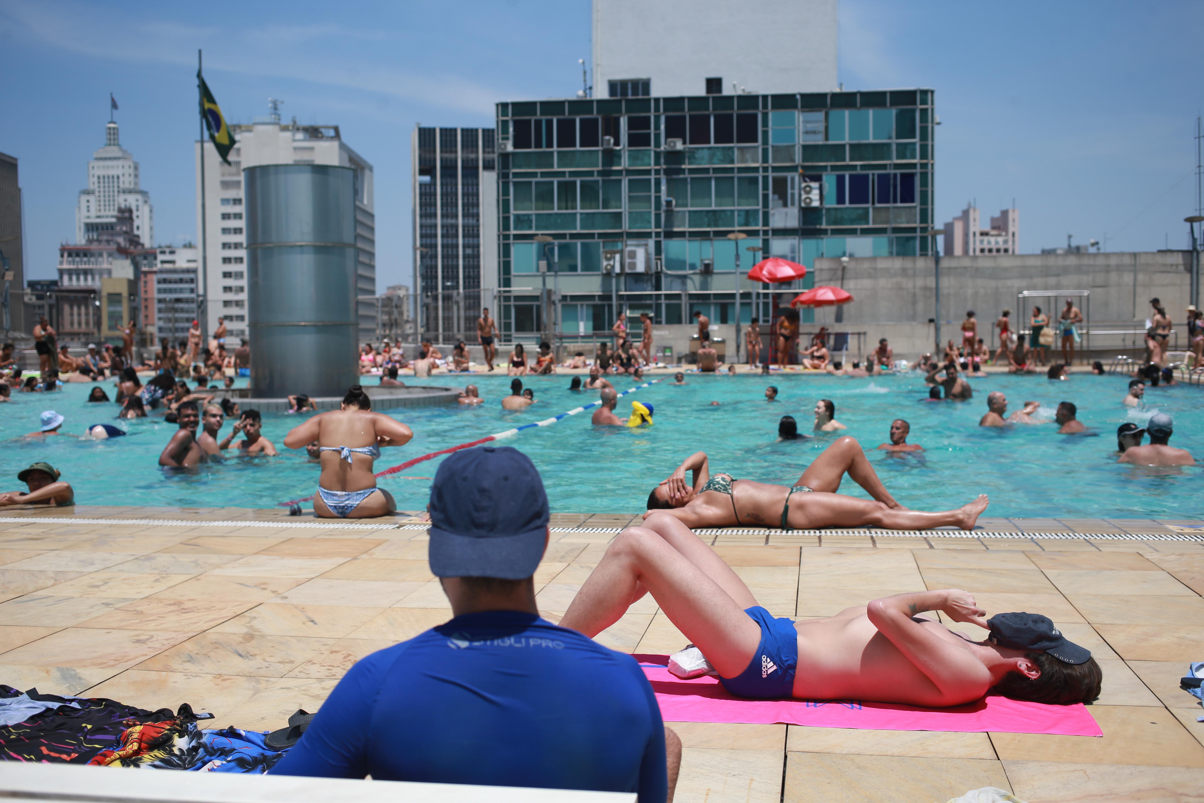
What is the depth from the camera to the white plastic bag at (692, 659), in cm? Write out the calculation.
Edges: (668, 669), (715, 669)
True size parallel to the image plane ≈ 19.1 cm
Size in pixels = 715 - 668 = 47 px
Focal length ≈ 890 px
Distance = focal length * true size / size in pixels = 890 * 19.1 / 47 = 361.7 cm
